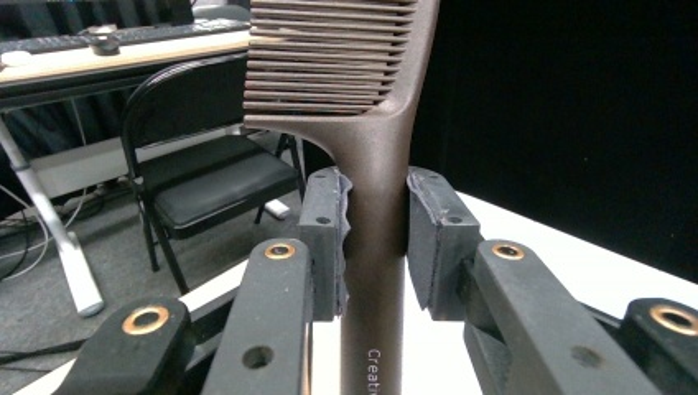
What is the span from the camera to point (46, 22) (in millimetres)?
1408

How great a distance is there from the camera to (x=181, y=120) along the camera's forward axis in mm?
773

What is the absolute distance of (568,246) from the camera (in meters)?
0.403

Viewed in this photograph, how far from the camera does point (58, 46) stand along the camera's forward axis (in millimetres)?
968

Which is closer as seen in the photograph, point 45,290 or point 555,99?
point 555,99

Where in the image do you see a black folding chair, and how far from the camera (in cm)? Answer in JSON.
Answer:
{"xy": [206, 163], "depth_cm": 105.0}

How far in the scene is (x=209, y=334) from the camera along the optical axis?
0.069 m

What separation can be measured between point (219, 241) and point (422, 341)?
1.279m

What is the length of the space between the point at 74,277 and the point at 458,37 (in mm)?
1490

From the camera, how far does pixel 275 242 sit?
0.077m

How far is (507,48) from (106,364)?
44.46 inches

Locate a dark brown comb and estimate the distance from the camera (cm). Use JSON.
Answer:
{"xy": [372, 163], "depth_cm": 9.9}

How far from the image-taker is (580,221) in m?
0.998

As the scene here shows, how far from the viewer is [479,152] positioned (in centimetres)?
116.7

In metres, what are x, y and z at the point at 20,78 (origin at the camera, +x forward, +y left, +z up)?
(0.722, 0.668, 0.243)

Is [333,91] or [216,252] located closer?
[333,91]

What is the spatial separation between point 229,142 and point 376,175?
1.163m

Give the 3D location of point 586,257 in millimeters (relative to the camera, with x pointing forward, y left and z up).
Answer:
(386, -258, -65)

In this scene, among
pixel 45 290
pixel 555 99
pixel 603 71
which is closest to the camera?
pixel 603 71
